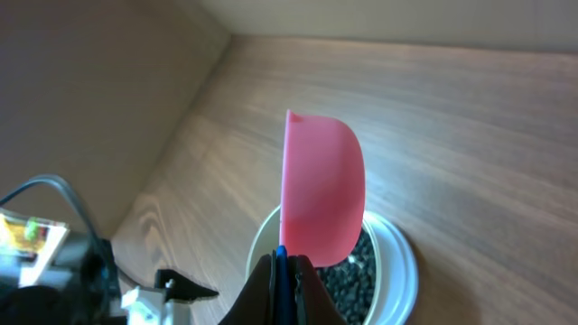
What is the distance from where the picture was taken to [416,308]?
31.0cm

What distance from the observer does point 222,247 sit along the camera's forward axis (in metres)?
0.559

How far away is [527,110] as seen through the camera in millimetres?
312

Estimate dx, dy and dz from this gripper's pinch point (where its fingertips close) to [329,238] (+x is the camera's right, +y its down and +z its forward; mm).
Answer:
(18, -3, 25)

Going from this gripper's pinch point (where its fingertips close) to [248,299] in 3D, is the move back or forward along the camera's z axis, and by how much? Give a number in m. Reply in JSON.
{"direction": "back", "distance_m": 0.030}

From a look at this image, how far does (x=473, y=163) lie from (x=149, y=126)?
0.852 meters

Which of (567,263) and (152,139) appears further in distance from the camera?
(152,139)

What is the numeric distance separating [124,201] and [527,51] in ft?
3.351

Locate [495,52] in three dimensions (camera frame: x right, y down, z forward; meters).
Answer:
(0.258, -0.135, 0.358)

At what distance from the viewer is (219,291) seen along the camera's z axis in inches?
20.49

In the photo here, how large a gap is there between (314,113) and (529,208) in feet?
1.115

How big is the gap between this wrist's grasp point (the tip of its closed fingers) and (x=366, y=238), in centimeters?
24.8

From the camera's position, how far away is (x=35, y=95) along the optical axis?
71.7 centimetres

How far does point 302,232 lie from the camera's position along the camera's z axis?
117 mm

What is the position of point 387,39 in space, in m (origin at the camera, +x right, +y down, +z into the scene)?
(0.169, -0.204, 0.484)

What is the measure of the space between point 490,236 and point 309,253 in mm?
264

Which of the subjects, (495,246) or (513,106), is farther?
(513,106)

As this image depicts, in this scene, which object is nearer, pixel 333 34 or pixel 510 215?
pixel 510 215

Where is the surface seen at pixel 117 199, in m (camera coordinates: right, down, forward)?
(-0.527, 0.117, 0.912)

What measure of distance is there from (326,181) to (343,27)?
0.492m

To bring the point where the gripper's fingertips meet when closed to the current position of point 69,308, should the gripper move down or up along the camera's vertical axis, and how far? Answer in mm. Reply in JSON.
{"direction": "down", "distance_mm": 81}

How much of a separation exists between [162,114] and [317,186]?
89.1 centimetres

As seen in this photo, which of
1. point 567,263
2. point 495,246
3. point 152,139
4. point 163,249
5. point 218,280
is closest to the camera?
point 567,263

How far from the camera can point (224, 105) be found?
78.0 cm

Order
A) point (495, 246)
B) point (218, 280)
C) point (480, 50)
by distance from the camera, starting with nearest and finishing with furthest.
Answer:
point (495, 246) < point (480, 50) < point (218, 280)

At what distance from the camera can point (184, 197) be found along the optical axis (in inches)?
28.78

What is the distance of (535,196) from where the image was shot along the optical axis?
0.281 m
